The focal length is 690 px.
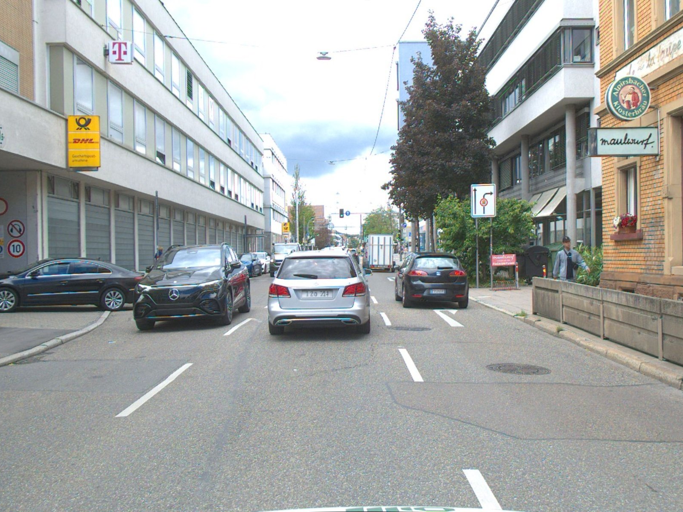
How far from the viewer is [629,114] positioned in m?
12.7

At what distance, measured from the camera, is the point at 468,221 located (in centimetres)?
2577

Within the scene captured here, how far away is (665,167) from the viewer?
12602mm

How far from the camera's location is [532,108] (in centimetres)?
3254

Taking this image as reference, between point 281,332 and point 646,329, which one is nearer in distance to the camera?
point 646,329

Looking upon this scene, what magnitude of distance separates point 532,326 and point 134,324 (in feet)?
29.1

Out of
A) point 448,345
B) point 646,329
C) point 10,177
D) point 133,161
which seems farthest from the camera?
point 133,161

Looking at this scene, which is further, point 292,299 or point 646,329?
point 292,299

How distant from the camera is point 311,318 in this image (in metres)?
11.4

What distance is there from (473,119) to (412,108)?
9.89 metres

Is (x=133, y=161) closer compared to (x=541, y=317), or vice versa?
(x=541, y=317)

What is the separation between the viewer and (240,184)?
201 feet

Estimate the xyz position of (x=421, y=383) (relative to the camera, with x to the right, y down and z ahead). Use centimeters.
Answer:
(93, 141, 797)

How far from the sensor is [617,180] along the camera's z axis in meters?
14.9

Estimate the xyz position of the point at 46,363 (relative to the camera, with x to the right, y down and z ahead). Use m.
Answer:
(-4.51, 1.58, 10.72)

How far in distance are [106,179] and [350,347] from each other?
61.2 feet

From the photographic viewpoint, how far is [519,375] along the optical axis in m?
8.51

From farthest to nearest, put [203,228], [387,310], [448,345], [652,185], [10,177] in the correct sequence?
[203,228] → [10,177] → [387,310] → [652,185] → [448,345]

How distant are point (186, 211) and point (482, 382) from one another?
37.4m

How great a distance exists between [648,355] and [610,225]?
21.4 ft

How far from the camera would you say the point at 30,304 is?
60.7 ft

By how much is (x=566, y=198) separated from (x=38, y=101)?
67.4ft

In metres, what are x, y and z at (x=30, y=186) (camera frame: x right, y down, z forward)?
(-10.14, -2.18, 22.87)
